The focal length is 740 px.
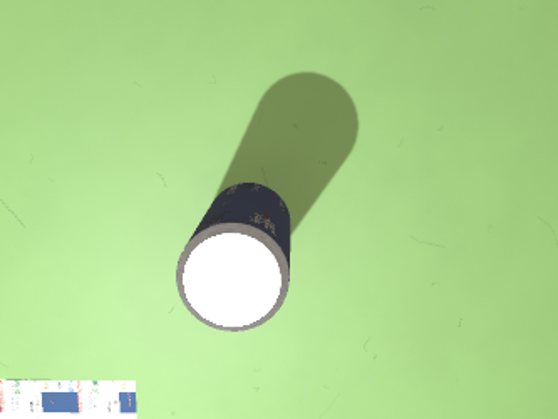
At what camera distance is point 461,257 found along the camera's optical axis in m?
0.478

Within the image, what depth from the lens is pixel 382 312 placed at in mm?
486

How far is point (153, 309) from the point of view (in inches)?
19.26

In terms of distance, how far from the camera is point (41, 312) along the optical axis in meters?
0.491

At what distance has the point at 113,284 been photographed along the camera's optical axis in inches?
19.15

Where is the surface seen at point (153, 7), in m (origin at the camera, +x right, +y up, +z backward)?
(-0.074, 0.120, -0.455)

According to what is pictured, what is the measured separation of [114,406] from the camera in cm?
50.2

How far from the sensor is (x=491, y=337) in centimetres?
48.8

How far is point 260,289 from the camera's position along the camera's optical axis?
1.135ft
